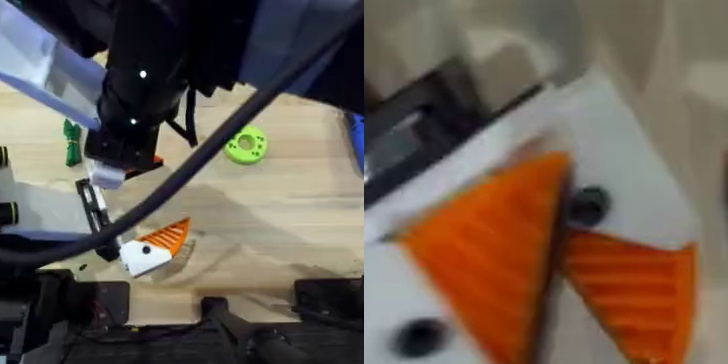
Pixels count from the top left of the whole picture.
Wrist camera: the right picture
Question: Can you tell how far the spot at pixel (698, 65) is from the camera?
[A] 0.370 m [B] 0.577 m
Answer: A

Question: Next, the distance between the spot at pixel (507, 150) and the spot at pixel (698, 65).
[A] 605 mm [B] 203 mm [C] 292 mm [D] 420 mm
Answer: B

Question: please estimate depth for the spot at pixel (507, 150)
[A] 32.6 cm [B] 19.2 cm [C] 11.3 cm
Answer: B

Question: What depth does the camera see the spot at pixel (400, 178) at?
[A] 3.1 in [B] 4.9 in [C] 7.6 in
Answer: C

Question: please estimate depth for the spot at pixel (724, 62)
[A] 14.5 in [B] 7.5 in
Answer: A

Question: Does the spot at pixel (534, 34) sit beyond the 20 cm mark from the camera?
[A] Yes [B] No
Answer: A

